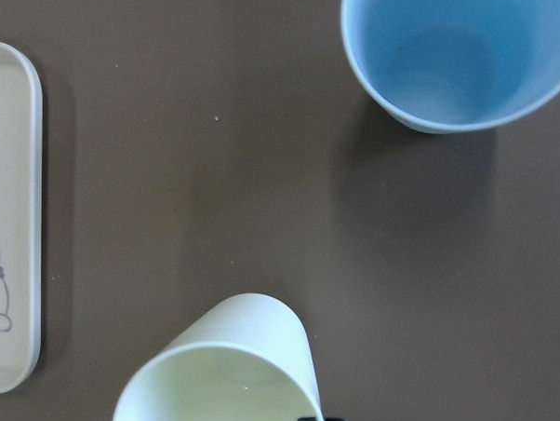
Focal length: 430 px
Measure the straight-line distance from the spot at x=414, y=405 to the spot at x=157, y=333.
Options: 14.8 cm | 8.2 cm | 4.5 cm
14.8 cm
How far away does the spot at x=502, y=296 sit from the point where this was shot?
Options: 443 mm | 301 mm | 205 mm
205 mm
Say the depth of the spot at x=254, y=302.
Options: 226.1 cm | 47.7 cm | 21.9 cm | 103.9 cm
21.9 cm
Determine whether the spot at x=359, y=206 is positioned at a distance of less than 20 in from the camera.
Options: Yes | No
Yes
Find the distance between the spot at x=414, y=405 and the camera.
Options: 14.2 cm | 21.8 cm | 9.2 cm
21.8 cm
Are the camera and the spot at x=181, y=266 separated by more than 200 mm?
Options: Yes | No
Yes
